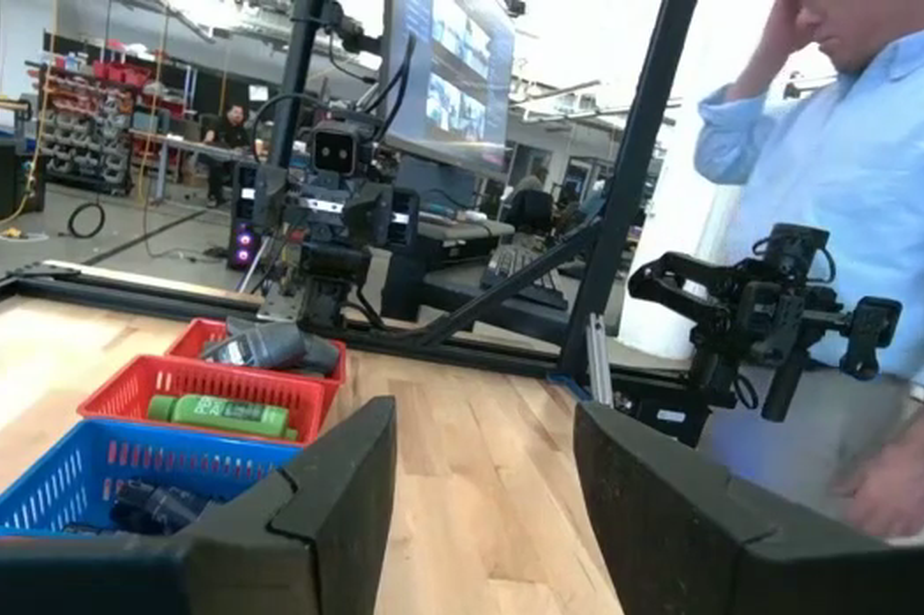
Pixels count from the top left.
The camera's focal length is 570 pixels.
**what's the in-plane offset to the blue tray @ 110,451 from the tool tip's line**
left 0.220 m, down 0.146 m

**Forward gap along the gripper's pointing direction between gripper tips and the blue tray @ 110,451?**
about 0.218 m

